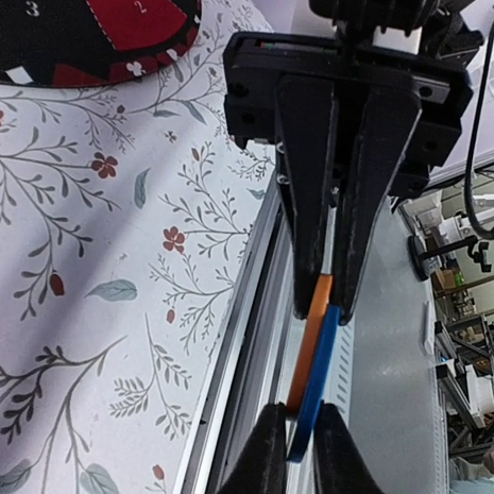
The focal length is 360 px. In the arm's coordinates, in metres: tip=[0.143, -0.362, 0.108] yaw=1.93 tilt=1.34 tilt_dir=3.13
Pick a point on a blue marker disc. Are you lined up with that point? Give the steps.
Blue marker disc: at (310, 404)
Spot straight below the gripper: (115, 424)
Error right in the picture ≈ -0.010 m (measured parallel to the ground, though from here the point appears right of the landing spot)
Error up in the picture ≈ 0.002 m
Picture right, in the arm's axes = (cos(yaw), sin(yaw)) = (cos(1.93), sin(1.93)) = (-0.352, 0.936)
Picture up, in the arm's axes = (-sin(yaw), cos(yaw)) = (-0.936, -0.352)
Move = error right × picture right + error up × picture up = -0.010 × (-0.352, 0.936) + 0.002 × (-0.936, -0.352) = (0.002, -0.010) m
Goal = tip + move = (0.143, -0.362) + (0.002, -0.010) = (0.145, -0.372) m
Length of the move = √(0.002² + (-0.010)²) = 0.010 m
Lined up (within 0.02 m)? 0.010 < 0.02, so yes
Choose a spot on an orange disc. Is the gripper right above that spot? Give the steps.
Orange disc: at (322, 291)
Spot straight below the gripper: (115, 424)
Error right in the picture ≈ -0.009 m (measured parallel to the ground, though from here the point appears right of the landing spot)
Error up in the picture ≈ 0.033 m
Picture right, in the arm's axes = (cos(yaw), sin(yaw)) = (cos(1.93), sin(1.93)) = (-0.352, 0.936)
Picture up, in the arm's axes = (-sin(yaw), cos(yaw)) = (-0.936, -0.352)
Move = error right × picture right + error up × picture up = -0.009 × (-0.352, 0.936) + 0.033 × (-0.936, -0.352) = (-0.028, -0.020) m
Goal = tip + move = (0.143, -0.362) + (-0.028, -0.020) = (0.115, -0.382) m
Length of the move = √((-0.028)² + (-0.020)²) = 0.034 m
Lined up (within 0.02 m)? 0.034 ≥ 0.02, so no
